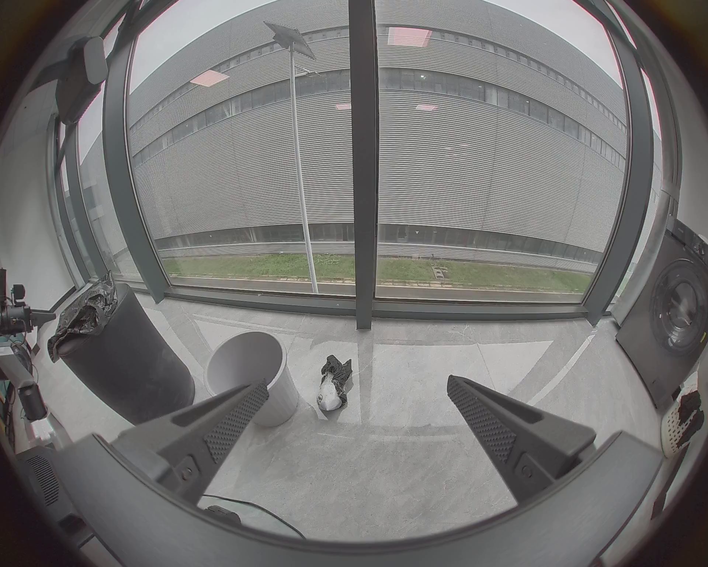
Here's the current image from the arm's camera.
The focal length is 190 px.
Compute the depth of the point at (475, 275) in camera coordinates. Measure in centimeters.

Somewhere near 75.8 cm.

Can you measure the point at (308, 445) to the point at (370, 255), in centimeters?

approx 61.0 cm

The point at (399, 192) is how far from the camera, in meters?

Approximately 0.626 m.

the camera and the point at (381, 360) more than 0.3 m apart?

yes

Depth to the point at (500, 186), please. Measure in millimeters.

Looks like 544 mm.

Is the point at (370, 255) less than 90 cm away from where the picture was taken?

yes

